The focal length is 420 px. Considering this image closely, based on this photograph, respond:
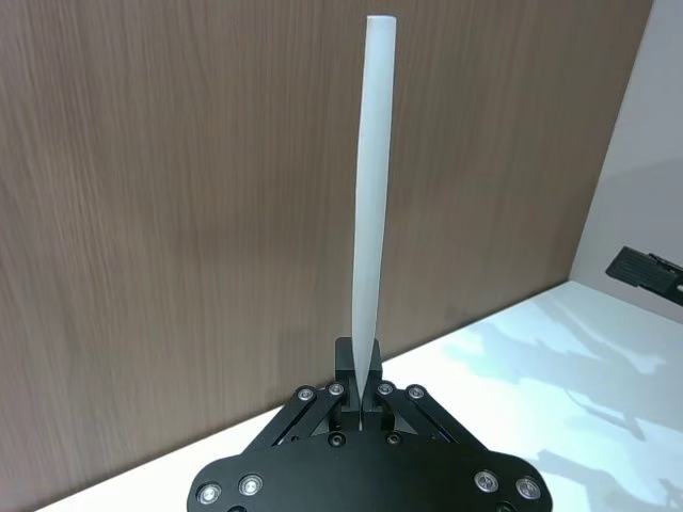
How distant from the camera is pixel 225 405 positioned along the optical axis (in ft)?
1.27

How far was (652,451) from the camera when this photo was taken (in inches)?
16.21

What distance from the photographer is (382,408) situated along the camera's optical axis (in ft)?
0.51

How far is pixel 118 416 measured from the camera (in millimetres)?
325

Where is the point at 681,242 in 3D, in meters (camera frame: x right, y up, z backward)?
(0.516, 0.024, -0.629)

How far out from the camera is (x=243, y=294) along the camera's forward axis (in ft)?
1.17

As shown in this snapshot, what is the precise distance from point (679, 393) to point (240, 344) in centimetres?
51.9

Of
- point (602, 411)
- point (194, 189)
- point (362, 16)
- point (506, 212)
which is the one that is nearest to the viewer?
point (194, 189)

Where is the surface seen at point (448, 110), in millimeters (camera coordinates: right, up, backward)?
(109, 150, -423)

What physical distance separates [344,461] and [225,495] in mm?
36

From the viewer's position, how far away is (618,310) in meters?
0.68

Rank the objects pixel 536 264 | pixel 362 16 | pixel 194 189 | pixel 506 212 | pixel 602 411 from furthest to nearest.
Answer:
1. pixel 536 264
2. pixel 506 212
3. pixel 602 411
4. pixel 362 16
5. pixel 194 189

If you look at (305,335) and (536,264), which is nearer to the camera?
(305,335)

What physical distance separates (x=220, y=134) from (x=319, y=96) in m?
0.09

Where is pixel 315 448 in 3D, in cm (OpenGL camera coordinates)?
(-0.8, -6.0, -13.3)

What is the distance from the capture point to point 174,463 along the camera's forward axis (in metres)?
0.36

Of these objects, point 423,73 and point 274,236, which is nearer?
point 274,236

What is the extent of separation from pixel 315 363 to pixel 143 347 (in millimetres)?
179

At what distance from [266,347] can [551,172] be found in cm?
46.7

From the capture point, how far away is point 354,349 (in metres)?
0.16

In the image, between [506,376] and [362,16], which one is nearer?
[362,16]

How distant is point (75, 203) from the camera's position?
10.06 inches

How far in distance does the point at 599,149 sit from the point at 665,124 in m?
0.09
